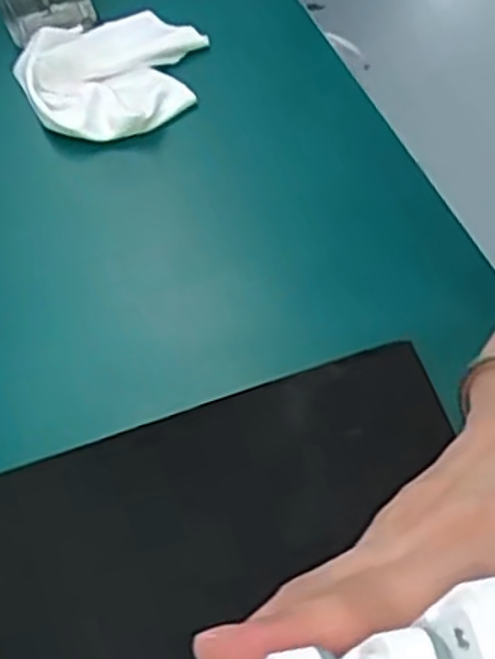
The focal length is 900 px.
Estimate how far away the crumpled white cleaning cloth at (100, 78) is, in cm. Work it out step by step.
Endpoints: (14, 75), (210, 43)
Real size ≈ 11.4 cm
Size in the image = √((210 − 14)² + (75 − 43)²) = 199 px
Depth = focal length × real size ÷ size in the image = 900 × 11.4 ÷ 199 = 51.6 cm
